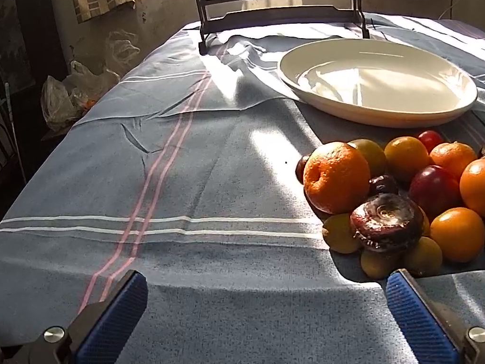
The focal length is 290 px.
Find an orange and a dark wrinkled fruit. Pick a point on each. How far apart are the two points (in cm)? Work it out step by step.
Orange: pixel (336, 174), depth ≈ 16.8 cm
Dark wrinkled fruit: pixel (387, 224), depth ≈ 14.0 cm
Difference in the image plane ≈ 3.4 cm
Depth difference = 16.8 − 14.0 = 2.8 cm
Straight-line distance = √(difference in the image plane² + depth difference²) = √(3.4² + 2.8²) = 4.4 cm
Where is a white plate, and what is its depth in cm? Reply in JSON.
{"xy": [368, 82], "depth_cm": 34.7}
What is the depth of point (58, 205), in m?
0.23
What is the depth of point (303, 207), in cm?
21.1
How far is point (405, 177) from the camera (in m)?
0.20
